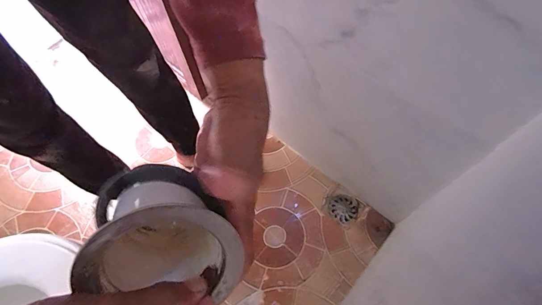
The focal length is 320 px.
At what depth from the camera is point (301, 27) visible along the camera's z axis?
1.852 feet

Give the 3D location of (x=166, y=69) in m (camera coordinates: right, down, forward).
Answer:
(-0.250, -0.199, 0.770)

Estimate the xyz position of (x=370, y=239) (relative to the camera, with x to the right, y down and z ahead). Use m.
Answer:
(0.276, 0.240, 0.893)

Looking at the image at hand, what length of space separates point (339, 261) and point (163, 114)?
0.60 m

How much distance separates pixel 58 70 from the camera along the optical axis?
46.75 inches

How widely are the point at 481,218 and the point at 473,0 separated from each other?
395 mm

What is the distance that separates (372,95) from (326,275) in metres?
0.52

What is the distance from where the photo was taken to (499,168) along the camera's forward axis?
507 mm

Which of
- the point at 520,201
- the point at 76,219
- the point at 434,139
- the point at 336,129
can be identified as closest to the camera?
the point at 520,201

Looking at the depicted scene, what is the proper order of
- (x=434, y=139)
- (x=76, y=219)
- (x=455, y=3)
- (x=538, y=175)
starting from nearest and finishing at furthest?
(x=455, y=3) < (x=538, y=175) < (x=434, y=139) < (x=76, y=219)

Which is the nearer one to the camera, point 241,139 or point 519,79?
point 241,139

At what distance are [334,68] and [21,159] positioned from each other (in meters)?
1.02

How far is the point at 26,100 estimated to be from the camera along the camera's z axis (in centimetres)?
56.3

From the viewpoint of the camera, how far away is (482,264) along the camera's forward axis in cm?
60.9

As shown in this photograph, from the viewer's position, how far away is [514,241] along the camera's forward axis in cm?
53.5

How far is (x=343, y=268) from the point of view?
0.86 metres

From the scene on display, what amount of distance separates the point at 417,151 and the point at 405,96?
0.448 feet

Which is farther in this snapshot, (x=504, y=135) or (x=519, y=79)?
(x=504, y=135)

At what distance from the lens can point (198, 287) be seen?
228mm

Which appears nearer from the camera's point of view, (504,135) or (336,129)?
(504,135)

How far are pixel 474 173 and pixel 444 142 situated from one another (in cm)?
7.1

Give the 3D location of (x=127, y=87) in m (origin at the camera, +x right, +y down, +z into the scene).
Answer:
(-0.318, -0.144, 0.713)

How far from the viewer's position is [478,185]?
1.842 feet
